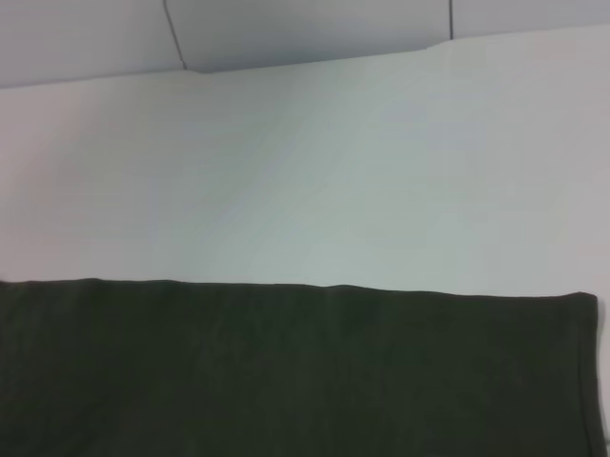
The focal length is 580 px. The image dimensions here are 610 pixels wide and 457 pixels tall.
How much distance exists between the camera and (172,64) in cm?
93.5

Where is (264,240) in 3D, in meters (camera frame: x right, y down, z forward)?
(-0.041, 0.009, 0.517)

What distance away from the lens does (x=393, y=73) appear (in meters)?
0.759

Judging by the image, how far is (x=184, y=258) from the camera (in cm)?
51.6

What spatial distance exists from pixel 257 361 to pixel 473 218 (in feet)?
0.713

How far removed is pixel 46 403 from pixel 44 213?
0.985ft

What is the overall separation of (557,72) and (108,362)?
572 mm

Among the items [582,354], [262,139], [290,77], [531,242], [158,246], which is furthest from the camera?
[290,77]

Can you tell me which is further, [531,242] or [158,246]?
[158,246]

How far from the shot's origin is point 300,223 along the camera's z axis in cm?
52.6

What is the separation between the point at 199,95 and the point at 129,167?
0.648 ft

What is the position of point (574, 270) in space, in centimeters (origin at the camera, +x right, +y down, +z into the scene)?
(18.6, 2.8, 41.2)

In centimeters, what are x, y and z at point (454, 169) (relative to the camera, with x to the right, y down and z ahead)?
(13.6, -5.8, 54.9)

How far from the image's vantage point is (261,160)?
64.6 cm

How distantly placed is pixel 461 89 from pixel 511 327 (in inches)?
15.09

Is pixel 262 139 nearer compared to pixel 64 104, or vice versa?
pixel 262 139

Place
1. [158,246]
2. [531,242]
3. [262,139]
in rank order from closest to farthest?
[531,242], [158,246], [262,139]

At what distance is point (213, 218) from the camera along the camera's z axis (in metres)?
0.567

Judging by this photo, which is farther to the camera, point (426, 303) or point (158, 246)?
point (158, 246)

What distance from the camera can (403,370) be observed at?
0.369 meters

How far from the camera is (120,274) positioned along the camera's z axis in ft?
1.688

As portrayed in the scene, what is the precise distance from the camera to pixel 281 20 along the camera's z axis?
32.66 inches

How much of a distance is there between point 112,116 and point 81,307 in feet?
1.456
